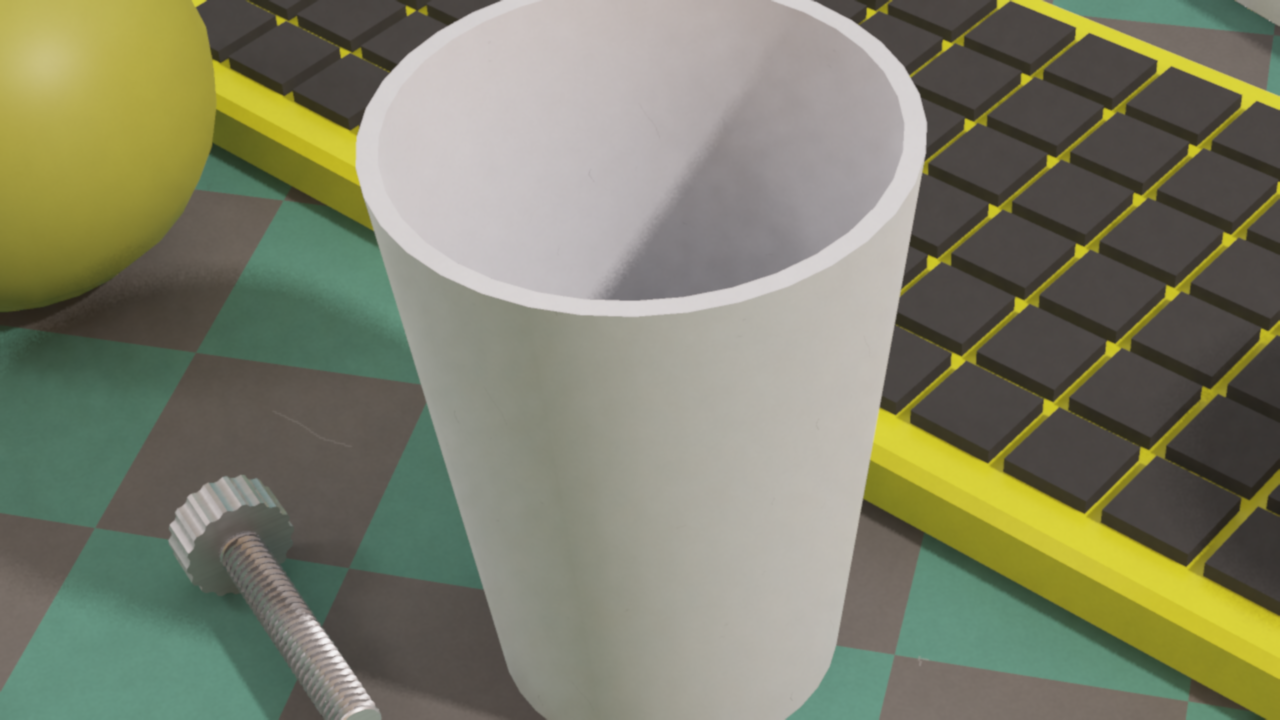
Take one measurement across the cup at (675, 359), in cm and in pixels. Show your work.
Physical size ~ 6.6 cm
Edge pixels: (414, 359), (887, 359)
Size in pixels = 887 - 414 = 473 px
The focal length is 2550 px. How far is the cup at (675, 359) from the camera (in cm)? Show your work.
Depth = focal length * physical size / size in pixels = 2550 * 6.6 / 473 = 35.6 cm
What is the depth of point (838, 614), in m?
0.40
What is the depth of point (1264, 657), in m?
0.39
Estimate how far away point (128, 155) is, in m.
0.45
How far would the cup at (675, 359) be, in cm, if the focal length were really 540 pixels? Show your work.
Depth = focal length * physical size / size in pixels = 540 * 6.6 / 473 = 7.5 cm
